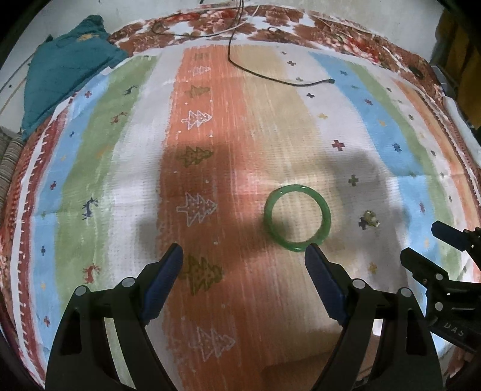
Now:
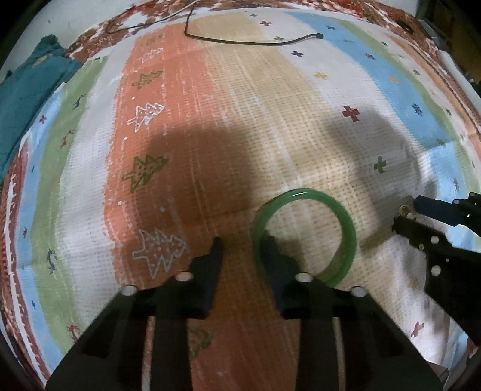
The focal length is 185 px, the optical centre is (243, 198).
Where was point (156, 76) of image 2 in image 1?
[205, 91]
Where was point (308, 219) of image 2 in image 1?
[298, 204]
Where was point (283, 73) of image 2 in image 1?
[296, 110]
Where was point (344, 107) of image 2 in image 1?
[334, 141]
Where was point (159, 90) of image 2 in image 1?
[208, 103]
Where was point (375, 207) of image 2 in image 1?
[344, 207]
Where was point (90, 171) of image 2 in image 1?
[145, 147]
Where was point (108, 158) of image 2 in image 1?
[164, 142]
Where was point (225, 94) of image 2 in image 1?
[255, 118]
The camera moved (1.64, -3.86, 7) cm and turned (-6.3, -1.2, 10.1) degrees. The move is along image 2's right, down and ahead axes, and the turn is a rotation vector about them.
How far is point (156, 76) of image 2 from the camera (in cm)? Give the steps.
Same point in image 1: (205, 91)
Lens distortion: too large to triangulate
Depth by eye ≈ 16.6 cm
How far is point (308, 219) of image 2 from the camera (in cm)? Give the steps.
Same point in image 1: (298, 204)
Lens distortion: small
Corrected for the turn = (298, 204) rotated by (6.3, 1.2, -10.1) degrees = (301, 173)
Disparity in y = 173 - 219 = -46 px
Pixels from centre = 173 - 198 = -25 px
Depth = (focal length × move down - pixels from centre × move ahead) / disparity = (185 × (-3.86) - (-25) × 7) / (-46) = (-714.1 - (-175)) / (-46) = -539.1 / (-46) = 11.7 cm
